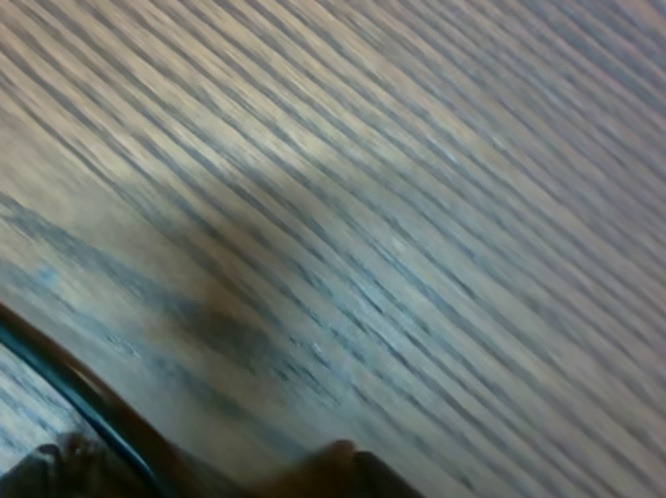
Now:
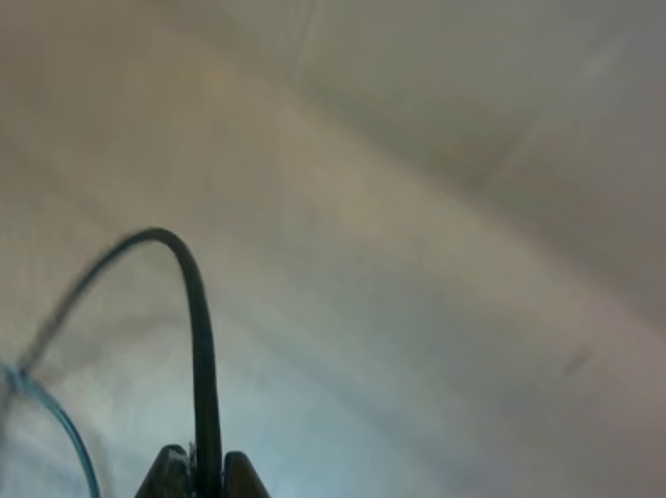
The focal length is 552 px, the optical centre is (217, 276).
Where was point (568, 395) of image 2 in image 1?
out of view
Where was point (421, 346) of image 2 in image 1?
out of view
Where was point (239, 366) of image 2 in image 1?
[408, 48]
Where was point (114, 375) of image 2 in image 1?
[64, 60]
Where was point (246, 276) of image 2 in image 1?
out of view
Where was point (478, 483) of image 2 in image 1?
out of view
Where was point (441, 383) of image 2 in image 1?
out of view
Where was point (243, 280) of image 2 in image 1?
out of view
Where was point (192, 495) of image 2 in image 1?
on the gripper
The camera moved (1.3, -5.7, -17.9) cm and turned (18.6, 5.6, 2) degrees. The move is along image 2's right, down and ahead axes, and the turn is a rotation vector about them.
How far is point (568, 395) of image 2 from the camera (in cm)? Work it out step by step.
In image 1: out of view, so can't triangulate
Estimated depth ≈ 30.5 cm
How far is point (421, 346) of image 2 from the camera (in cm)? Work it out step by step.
In image 1: out of view, so can't triangulate
Estimated depth ≈ 31.0 cm
